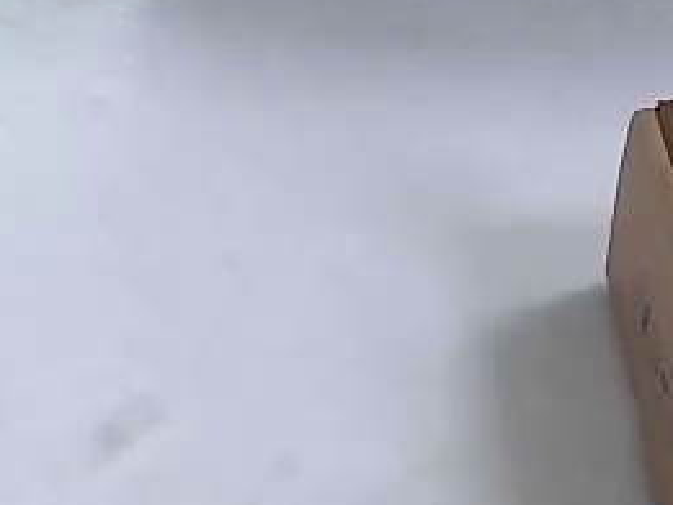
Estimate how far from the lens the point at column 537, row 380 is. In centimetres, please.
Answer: 31.9cm
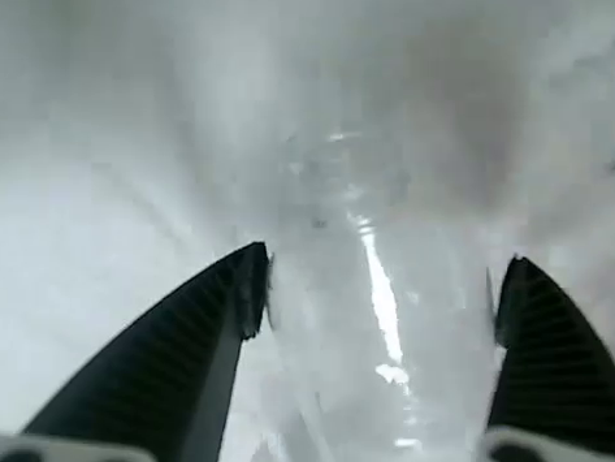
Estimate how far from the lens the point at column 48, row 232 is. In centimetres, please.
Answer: 13.7cm
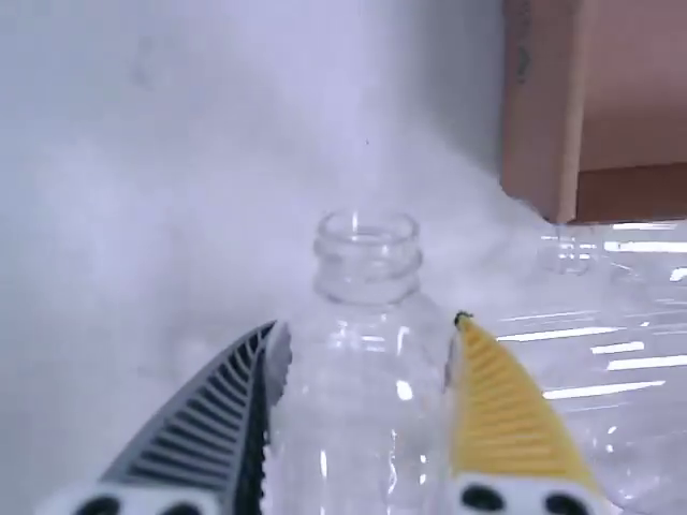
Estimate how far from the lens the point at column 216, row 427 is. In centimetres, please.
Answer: 9.1cm
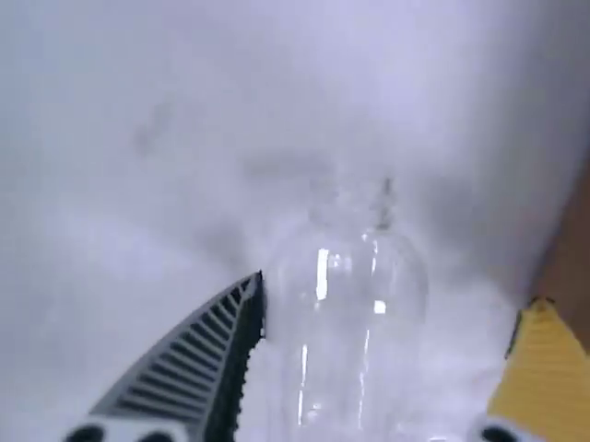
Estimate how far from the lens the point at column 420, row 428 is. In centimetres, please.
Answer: 16.4cm
